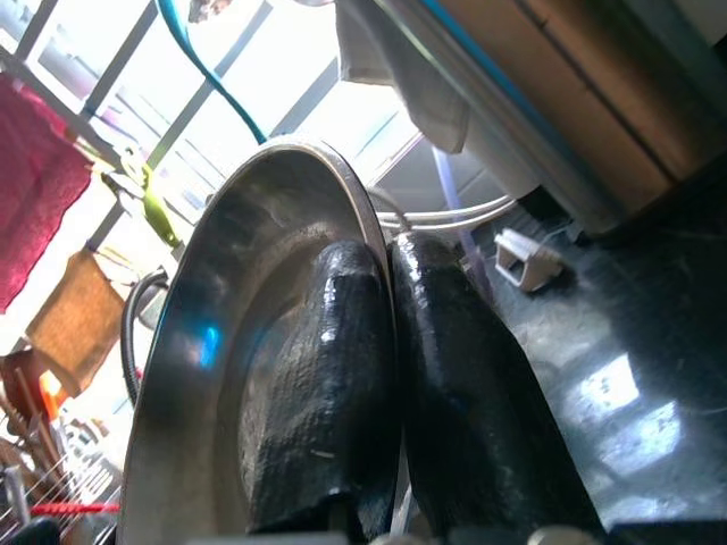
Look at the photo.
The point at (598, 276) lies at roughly 11.3in from the camera.
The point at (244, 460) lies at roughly 7.8in from the camera.
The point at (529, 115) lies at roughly 10.1in from the camera.
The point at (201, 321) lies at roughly 8.8in from the camera.
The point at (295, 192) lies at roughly 6.8in from the camera.
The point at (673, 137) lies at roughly 9.5in from the camera.
